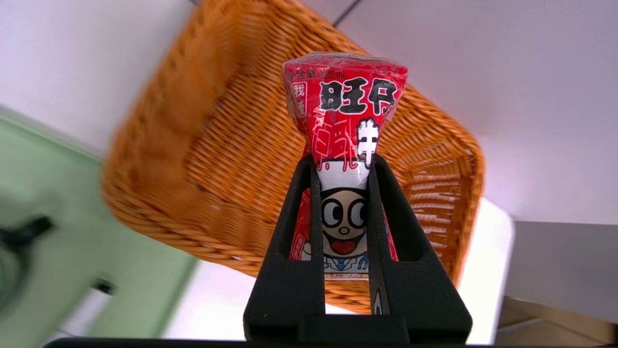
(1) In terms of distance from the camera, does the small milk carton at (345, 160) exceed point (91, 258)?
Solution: no
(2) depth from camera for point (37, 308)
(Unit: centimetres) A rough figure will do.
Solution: about 22 centimetres
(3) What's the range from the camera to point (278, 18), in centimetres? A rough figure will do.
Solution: about 25 centimetres
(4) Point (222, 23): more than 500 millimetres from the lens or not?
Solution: no
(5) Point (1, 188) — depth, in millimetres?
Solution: about 221 millimetres
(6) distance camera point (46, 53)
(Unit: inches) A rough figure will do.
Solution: about 10 inches
